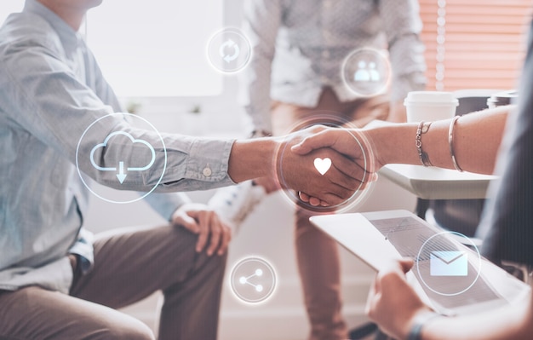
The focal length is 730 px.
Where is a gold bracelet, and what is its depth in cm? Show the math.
Pixel: (452, 143)
Endpoints: (454, 117), (457, 170)
Size in the image = √((457 − 454)² + (170 − 117)²) = 53 px
Real size ≈ 7.1 cm
Depth = focal length × real size ÷ size in the image = 730 × 7.1 ÷ 53 = 97.8 cm
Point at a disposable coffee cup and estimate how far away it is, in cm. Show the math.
Pixel: (430, 106)
Endpoints: (405, 107), (458, 104)
Size in the image = √((458 − 405)² + (107 − 104)²) = 53 px
Real size ≈ 7.6 cm
Depth = focal length × real size ÷ size in the image = 730 × 7.6 ÷ 53 = 104.7 cm
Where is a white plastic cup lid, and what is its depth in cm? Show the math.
Pixel: (430, 98)
Endpoints: (405, 98), (458, 100)
Size in the image = √((458 − 405)² + (100 − 98)²) = 53 px
Real size ≈ 7.6 cm
Depth = focal length × real size ÷ size in the image = 730 × 7.6 ÷ 53 = 104.7 cm
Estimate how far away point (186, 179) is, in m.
0.991
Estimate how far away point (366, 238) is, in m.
0.989
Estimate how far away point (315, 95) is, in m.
1.214
